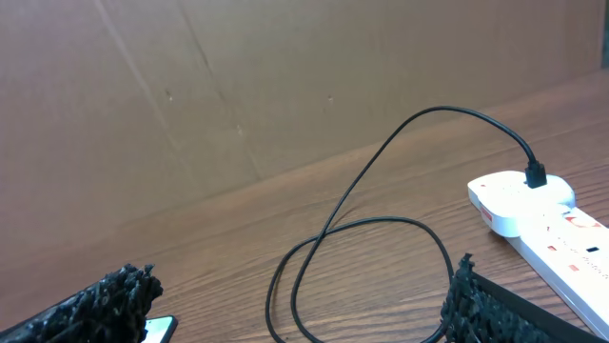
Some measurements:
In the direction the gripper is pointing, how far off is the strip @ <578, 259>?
~11.8 cm.
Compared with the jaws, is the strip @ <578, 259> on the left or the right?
Right.
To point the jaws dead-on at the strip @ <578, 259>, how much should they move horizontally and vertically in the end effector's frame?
Right: 21.5 cm, then down: 9.1 cm.
